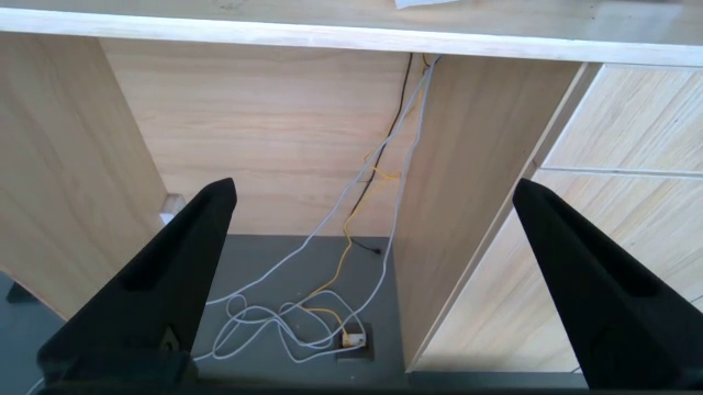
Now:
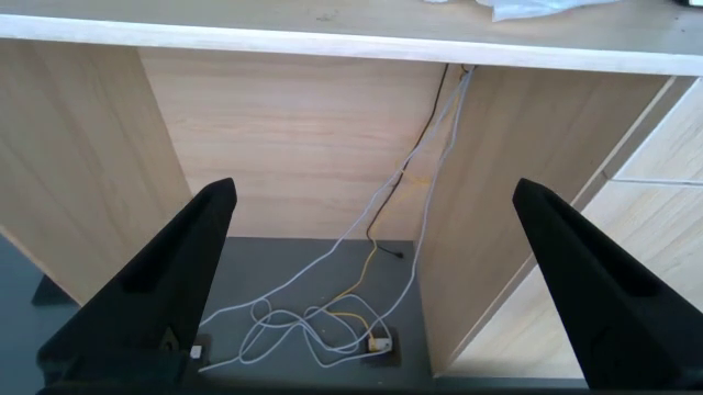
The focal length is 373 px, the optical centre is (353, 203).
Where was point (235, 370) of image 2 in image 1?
[212, 366]
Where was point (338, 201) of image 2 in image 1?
[314, 197]
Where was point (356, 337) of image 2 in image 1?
[330, 332]
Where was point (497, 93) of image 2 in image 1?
[454, 86]
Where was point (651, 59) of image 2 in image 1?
[538, 43]
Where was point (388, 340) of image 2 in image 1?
[362, 336]
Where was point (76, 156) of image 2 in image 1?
[30, 150]
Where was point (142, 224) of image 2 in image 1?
[109, 219]
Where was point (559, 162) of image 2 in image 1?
[500, 153]
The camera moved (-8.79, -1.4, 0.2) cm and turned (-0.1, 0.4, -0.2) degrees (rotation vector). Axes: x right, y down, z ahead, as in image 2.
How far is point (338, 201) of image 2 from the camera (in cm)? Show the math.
Match in image 1: (314, 197)
Lens distortion: small
With the camera's turn undone = (314, 197) rotated by (0.1, -0.4, 0.2) degrees = (311, 196)
Disparity in x = 311 − 338 = -27 px
Pixels from centre = 311 − 353 = -42 px
Depth = (focal length × move right − pixels from centre × move ahead) / disparity = (373 × (-8.79) − (-42) × 0.2) / (-27) = (-3278.67 − (-8.4)) / (-27) = -3270.27 / (-27) = 121.1 cm
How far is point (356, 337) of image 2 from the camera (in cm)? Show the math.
Match in image 1: (330, 332)
Lens distortion: small
With the camera's turn undone = (330, 332) rotated by (0.1, -0.4, 0.2) degrees = (327, 331)
Disparity in x = 327 − 356 = -29 px
Pixels from centre = 327 − 353 = -26 px
Depth = (focal length × move right − pixels from centre × move ahead) / disparity = (373 × (-8.79) − (-26) × 0.2) / (-29) = (-3278.67 − (-5.2)) / (-29) = -3273.47 / (-29) = 112.9 cm
